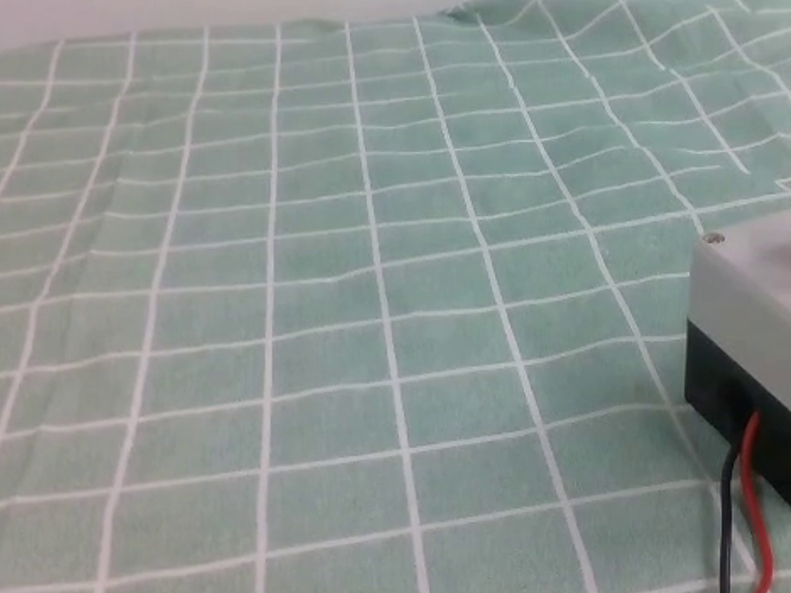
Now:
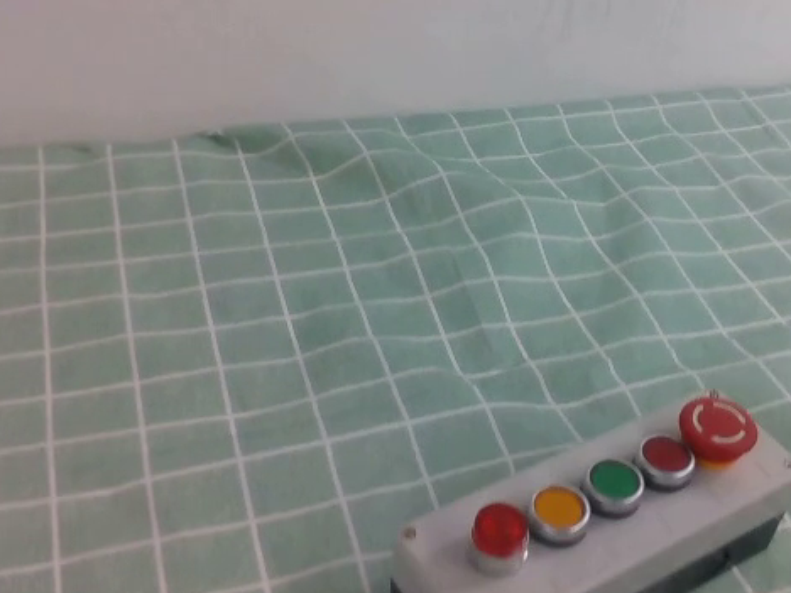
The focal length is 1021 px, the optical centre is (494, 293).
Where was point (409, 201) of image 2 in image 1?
[674, 46]
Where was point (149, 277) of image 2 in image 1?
[384, 114]
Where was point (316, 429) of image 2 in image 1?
[577, 223]
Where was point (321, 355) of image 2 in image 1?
[579, 165]
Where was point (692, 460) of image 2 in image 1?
out of view
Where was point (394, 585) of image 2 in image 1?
[693, 331]
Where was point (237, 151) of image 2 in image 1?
[479, 24]
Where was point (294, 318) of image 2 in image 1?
[545, 140]
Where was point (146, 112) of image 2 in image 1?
out of view
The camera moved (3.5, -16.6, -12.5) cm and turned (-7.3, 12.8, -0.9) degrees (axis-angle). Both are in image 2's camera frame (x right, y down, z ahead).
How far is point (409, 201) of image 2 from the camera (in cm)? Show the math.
Match in image 1: (674, 46)
Lens distortion: small
Without the rotation = (674, 46) rotated by (7.3, -12.8, 0.9) degrees = (451, -91)
Shift in y = -91 - 201 = -292 px
Pixels from centre = -91 - 293 = -384 px
Depth = (focal length * move down - pixels from centre * move ahead) / shift = (1021 * (-16.6) - (-384) * (-12.5)) / (-292) = (-16948.6 - 4800) / (-292) = -21748.6 / (-292) = 74.5 cm
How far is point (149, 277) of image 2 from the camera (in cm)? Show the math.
Match in image 1: (384, 114)
Lens distortion: small
Without the rotation = (384, 114) rotated by (7.3, -12.8, 0.9) degrees = (140, -41)
Shift in y = -41 - 277 = -318 px
Pixels from centre = -41 - 293 = -334 px
Depth = (focal length * move down - pixels from centre * move ahead) / shift = (1021 * (-16.6) - (-334) * (-12.5)) / (-318) = (-16948.6 - 4175) / (-318) = -21123.6 / (-318) = 66.4 cm
